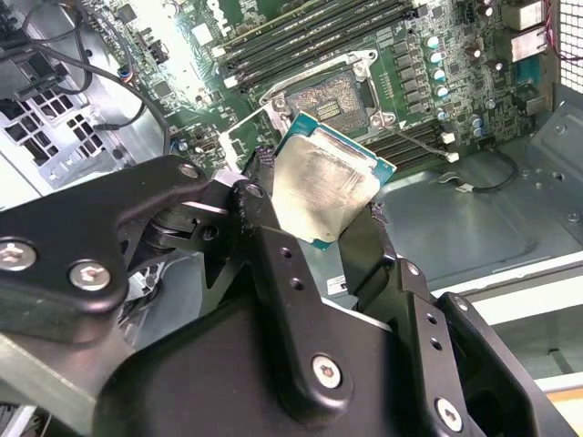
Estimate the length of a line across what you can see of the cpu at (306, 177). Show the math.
True size ≈ 4.2 cm
Opposite edges: (274, 158), (360, 209)
Size in the image = √((360 - 274)² + (209 - 158)²) = 100 px
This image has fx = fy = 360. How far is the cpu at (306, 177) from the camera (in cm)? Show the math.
Depth = focal length · true size / size in the image = 360 · 4.2 / 100 = 15.1 cm
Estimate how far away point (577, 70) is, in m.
0.24
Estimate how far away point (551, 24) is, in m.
0.24
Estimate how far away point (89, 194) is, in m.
0.08
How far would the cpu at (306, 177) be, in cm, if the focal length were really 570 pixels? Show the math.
Depth = focal length · true size / size in the image = 570 · 4.2 / 100 = 23.9 cm
